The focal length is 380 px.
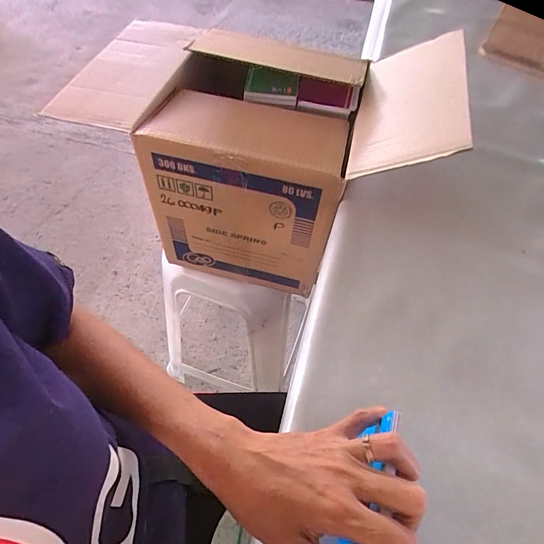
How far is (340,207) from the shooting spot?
1.589 ft

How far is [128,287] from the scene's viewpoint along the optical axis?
1.260 meters

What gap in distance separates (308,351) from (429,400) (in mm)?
119

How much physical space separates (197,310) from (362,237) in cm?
89.3

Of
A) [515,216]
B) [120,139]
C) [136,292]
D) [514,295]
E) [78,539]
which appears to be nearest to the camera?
[78,539]

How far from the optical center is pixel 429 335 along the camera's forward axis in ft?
1.261

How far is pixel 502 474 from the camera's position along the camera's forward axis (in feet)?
1.054

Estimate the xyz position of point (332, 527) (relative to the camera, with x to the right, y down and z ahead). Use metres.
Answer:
(0.036, 0.152, 0.225)

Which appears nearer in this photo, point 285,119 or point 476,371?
point 476,371

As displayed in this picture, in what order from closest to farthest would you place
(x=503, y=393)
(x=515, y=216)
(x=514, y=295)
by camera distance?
(x=503, y=393), (x=514, y=295), (x=515, y=216)

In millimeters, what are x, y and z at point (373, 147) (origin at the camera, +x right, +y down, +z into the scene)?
(125, -152, 462)

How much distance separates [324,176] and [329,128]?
0.104 meters

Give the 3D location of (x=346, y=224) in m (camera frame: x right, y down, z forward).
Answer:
(0.091, -0.058, 0.466)

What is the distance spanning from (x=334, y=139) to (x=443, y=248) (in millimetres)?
201

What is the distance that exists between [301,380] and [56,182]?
4.842 feet

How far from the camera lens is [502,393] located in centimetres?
35.7

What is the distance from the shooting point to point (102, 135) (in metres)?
1.527

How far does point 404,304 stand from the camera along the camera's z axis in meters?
0.404

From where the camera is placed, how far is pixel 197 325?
1.219m

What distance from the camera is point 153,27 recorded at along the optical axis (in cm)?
58.3

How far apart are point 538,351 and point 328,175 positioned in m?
0.294

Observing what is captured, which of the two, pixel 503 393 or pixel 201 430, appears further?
pixel 503 393

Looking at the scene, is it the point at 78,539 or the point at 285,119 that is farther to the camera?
the point at 285,119
